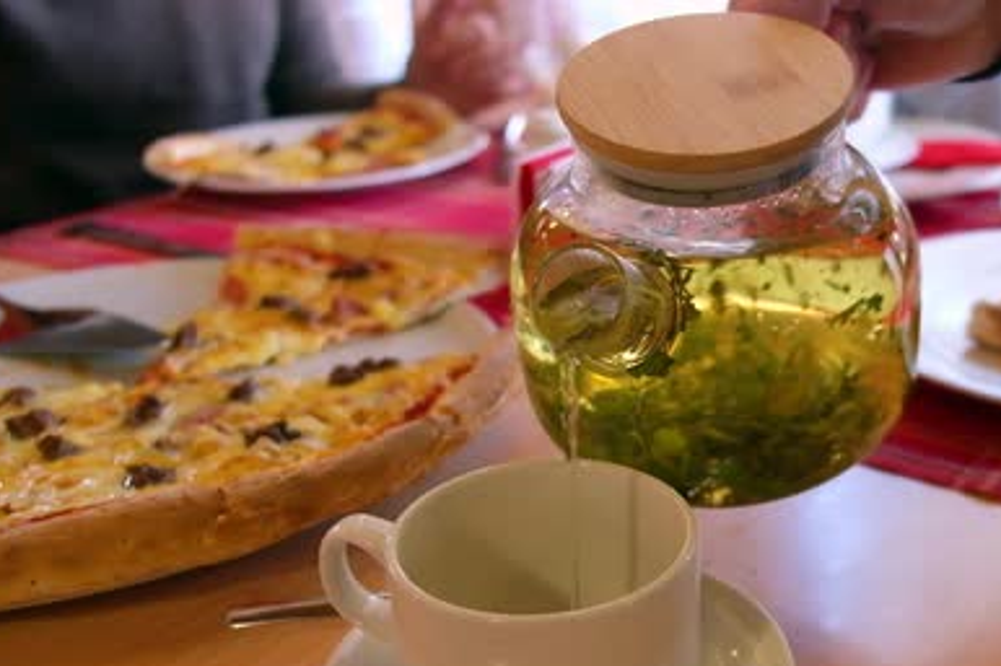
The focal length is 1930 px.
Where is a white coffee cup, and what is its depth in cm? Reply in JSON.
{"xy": [525, 615], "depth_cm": 55.7}
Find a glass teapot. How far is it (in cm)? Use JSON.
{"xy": [714, 263], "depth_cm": 62.0}
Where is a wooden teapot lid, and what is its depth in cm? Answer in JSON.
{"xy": [704, 99], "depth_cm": 59.1}
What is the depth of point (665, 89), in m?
0.596
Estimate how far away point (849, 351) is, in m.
0.645
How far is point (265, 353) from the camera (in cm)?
86.1
